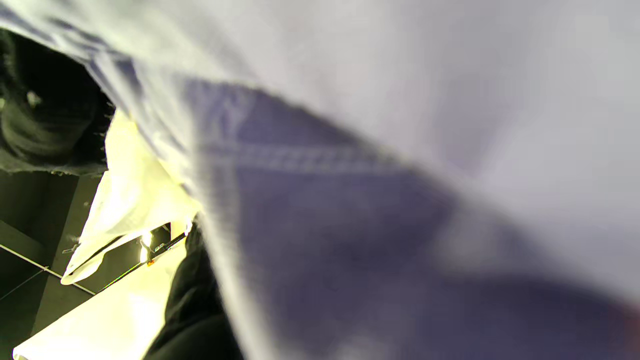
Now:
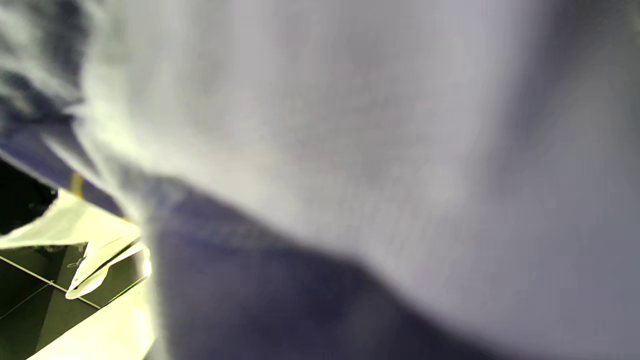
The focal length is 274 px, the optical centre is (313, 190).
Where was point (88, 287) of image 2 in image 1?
[83, 273]
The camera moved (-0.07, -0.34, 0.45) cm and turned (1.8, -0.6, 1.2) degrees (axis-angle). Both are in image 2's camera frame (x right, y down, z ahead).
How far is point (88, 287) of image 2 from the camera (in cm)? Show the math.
In image 1: (83, 273)
Lens distortion: small
Corrected for the turn = (83, 273) rotated by (-1.8, 0.6, -1.2) degrees = (87, 287)
Disparity in x = 87 - 88 = -1 px, too small to triangulate
Depth: about 133.6 cm
